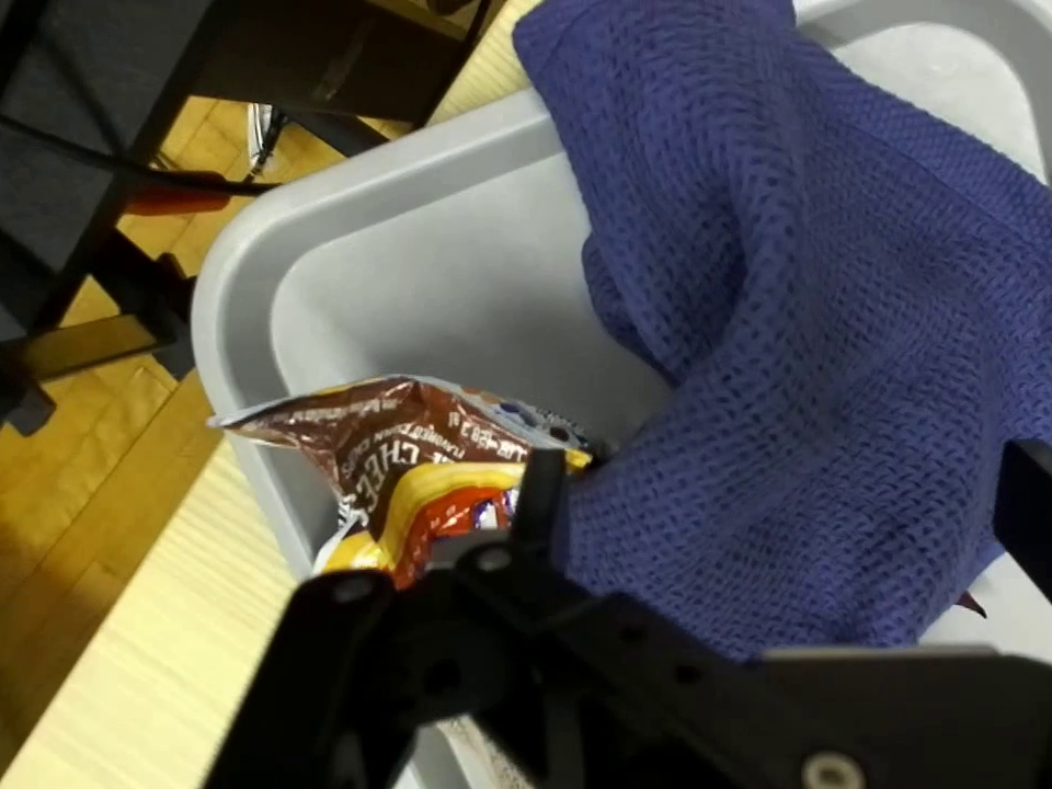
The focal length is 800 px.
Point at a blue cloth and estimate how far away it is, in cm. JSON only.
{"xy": [885, 313], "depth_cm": 21.0}
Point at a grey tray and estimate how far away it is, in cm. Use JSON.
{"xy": [393, 266], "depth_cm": 27.7}
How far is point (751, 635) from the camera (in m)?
0.23
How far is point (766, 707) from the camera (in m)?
0.08
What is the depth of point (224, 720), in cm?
33.8
